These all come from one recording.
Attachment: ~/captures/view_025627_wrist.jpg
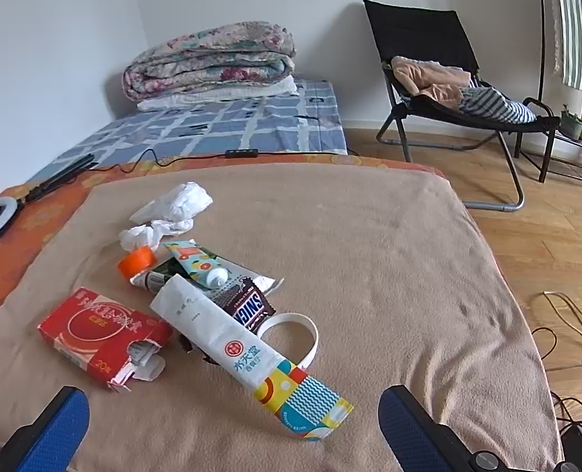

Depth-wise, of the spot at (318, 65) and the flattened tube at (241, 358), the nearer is the flattened tube at (241, 358).
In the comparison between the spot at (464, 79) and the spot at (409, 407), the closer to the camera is the spot at (409, 407).
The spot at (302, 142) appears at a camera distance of 82.0 centimeters.
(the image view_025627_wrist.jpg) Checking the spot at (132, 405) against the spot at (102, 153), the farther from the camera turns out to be the spot at (102, 153).
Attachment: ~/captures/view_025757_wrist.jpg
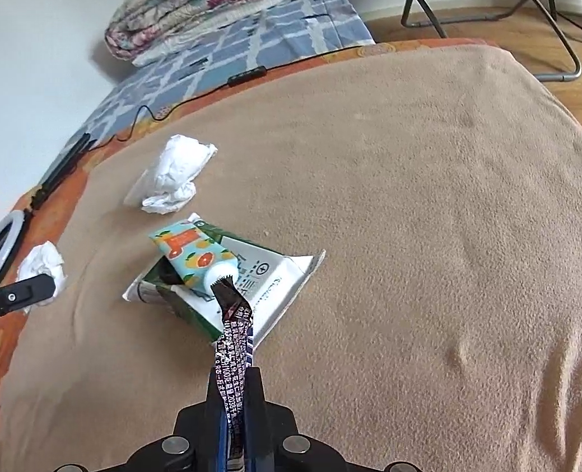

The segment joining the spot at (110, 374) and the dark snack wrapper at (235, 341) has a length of 19.9 centimeters.
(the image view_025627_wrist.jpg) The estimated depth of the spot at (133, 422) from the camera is 23.3 centimeters.
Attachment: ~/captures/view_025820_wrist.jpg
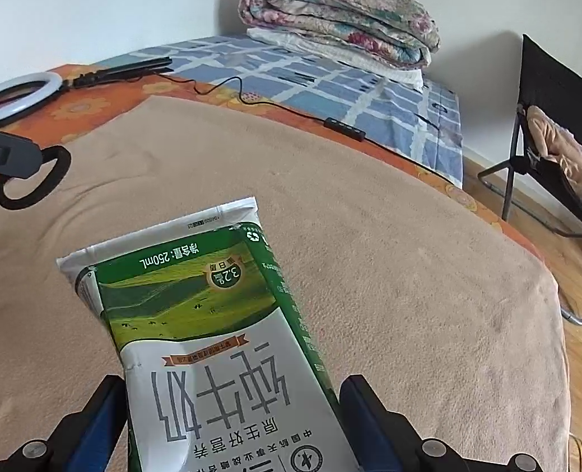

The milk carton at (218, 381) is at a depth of 9.8 centimeters.
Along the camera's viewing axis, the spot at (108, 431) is 7.5 centimeters out.
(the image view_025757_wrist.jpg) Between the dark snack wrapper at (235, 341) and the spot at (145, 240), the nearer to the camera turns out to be the dark snack wrapper at (235, 341).
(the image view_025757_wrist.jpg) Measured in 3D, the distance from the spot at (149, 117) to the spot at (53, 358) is 48.8 centimeters.
